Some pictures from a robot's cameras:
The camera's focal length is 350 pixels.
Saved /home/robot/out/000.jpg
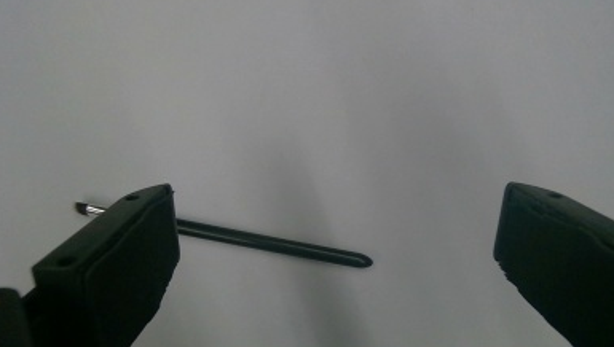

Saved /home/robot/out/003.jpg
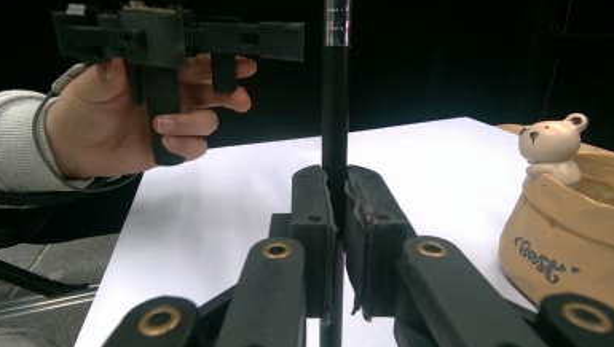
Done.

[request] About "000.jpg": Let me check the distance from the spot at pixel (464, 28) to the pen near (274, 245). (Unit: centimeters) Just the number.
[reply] 16.0
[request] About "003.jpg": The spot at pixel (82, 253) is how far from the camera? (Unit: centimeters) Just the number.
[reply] 151.7
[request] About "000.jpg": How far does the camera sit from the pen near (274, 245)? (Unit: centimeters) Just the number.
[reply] 17.3
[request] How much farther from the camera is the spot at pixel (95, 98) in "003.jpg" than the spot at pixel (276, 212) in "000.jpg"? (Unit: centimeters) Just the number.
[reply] 5.3
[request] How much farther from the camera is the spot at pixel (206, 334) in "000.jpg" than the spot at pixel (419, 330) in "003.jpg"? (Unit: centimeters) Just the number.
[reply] 10.3
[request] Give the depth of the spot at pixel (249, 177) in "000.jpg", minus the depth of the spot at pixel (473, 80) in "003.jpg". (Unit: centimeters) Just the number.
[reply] -110.2
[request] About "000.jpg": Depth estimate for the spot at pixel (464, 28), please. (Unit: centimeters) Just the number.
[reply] 19.5
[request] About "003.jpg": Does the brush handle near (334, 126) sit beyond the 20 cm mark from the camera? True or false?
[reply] false
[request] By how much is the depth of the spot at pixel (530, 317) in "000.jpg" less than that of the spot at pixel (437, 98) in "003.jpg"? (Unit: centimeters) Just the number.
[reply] 108.4
